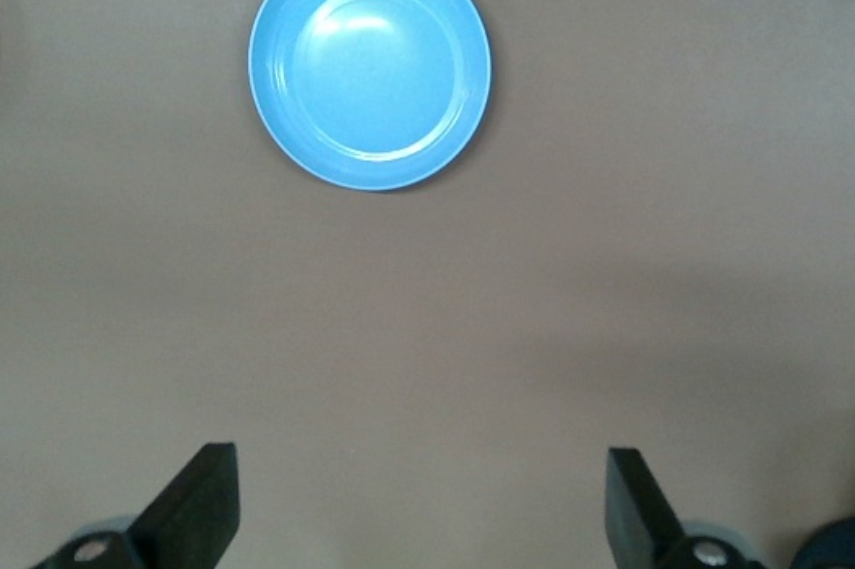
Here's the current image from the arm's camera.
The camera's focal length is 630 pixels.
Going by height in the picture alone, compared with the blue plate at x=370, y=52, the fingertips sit lower.
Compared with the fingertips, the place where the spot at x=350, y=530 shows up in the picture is lower.
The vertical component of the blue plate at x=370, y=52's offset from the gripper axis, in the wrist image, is 6.7 inches up.
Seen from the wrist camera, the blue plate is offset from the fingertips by 2.7 inches to the left.
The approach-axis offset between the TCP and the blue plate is 15.3 inches.
